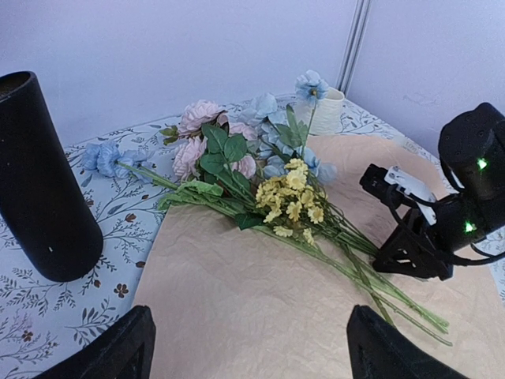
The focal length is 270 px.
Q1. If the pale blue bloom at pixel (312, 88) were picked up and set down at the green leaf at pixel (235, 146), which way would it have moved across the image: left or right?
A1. left

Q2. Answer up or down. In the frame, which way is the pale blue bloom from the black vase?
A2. up

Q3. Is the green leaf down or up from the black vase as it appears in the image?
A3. up

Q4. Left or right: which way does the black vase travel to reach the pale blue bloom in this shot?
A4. right

